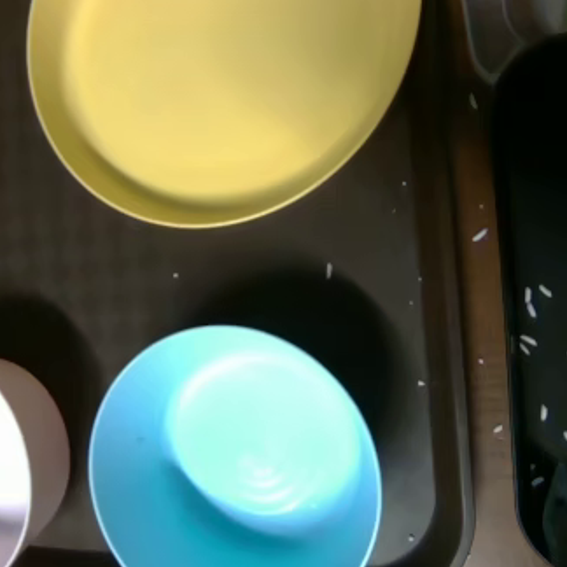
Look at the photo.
### Sideways distance, fingertips to the dark brown serving tray at (x=37, y=280)? Tell me briefly.
11.8 cm to the left or so.

### What left-right and up-down translation of the end effector aligns it with the glossy yellow plate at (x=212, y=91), leaving depth alone? Answer in a sentence.
Move the gripper 2.3 cm to the left and 5.0 cm up.

### Measure how far the light blue bowl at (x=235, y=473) is from the gripper's fingertips. Answer in a sentence.
The light blue bowl is 17.6 cm away.

### How far forward is the glossy yellow plate, measured from the fingertips along where the gripper points? Tell me briefly.
21.2 cm in the pointing direction.

